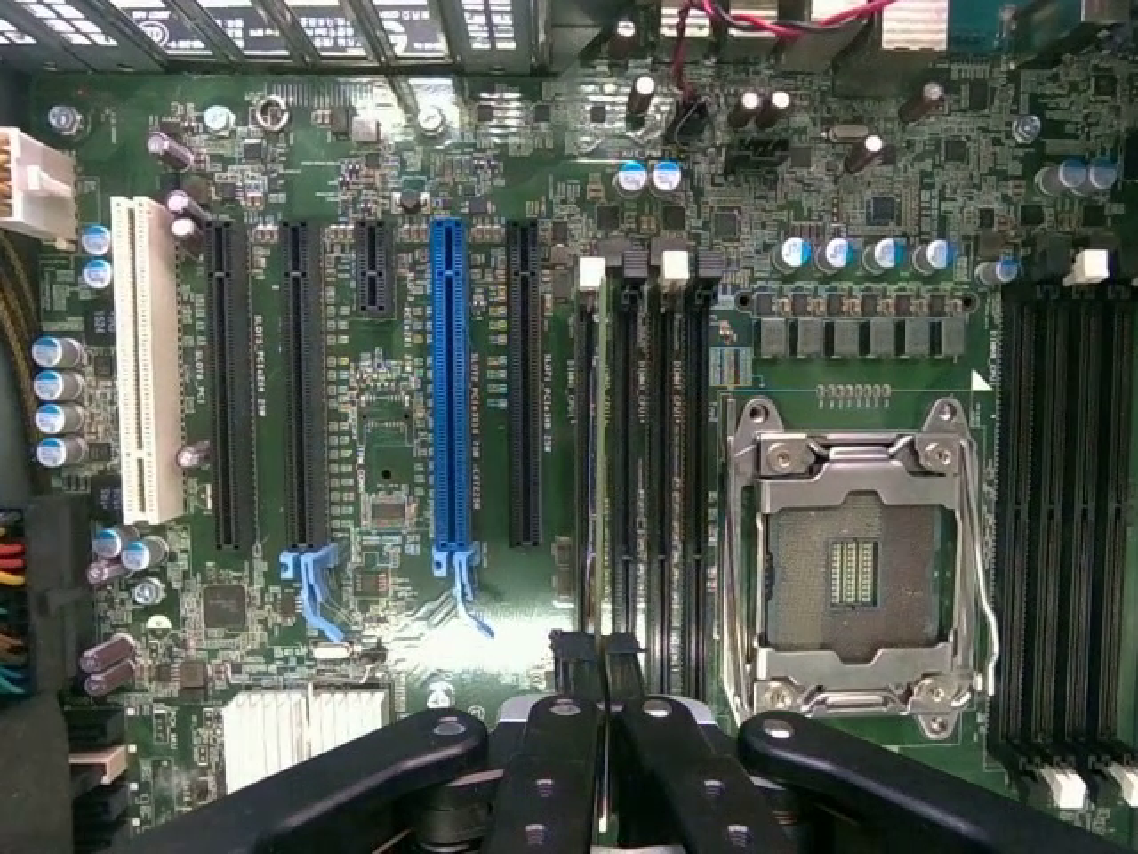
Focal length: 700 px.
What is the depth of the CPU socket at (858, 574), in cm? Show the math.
True size ~ 8.2 cm
Endpoints: (858, 713), (860, 432)
Size in the image = sqrt((860 - 858)**2 + (713 - 432)**2) = 281 px
Depth = focal length * true size / size in the image = 700 * 8.2 / 281 = 20.4 cm
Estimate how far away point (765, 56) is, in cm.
19.2
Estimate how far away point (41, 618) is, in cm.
17.7
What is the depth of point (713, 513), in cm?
20.3
